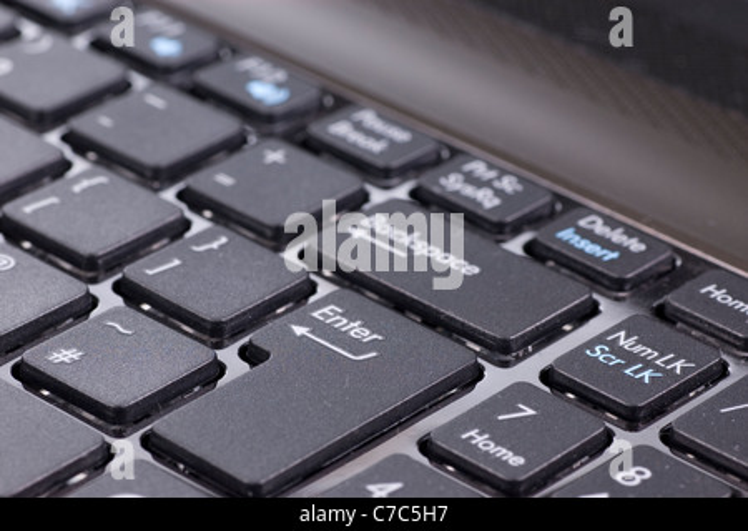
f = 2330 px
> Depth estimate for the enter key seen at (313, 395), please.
24.1 centimetres or so.
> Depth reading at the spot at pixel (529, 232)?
Close to 27.0 centimetres.
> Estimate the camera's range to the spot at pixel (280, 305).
About 25.8 centimetres.
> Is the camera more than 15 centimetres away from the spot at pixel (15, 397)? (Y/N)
Y
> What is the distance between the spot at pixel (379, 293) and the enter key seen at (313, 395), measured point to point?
Roughly 2.1 centimetres.
